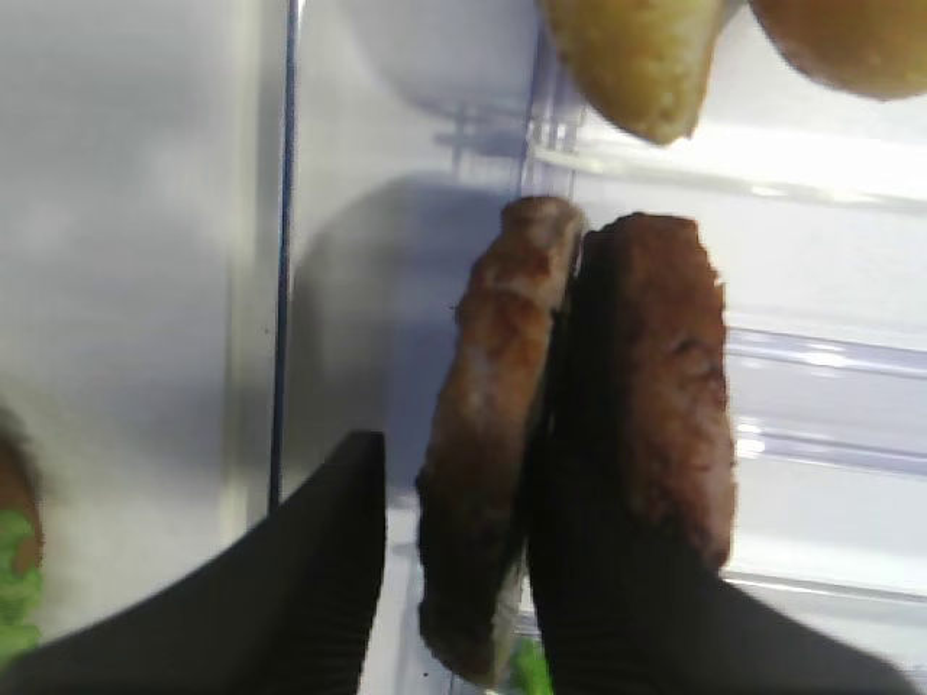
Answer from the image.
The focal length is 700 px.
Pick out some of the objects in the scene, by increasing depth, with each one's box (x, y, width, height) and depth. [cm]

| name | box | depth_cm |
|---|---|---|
| yellow brown potato | [539, 0, 185, 145] | 9.0 |
| brown food item | [750, 0, 177, 100] | 9.9 |
| brown food item | [558, 213, 178, 353] | 10.2 |
| brown food item | [416, 197, 169, 489] | 10.3 |
| clear plastic tray | [523, 9, 404, 673] | 17.5 |
| clear plastic tray | [0, 0, 287, 640] | 17.7 |
| green broccoli | [0, 510, 42, 159] | 19.4 |
| brown food item | [0, 407, 43, 166] | 19.7 |

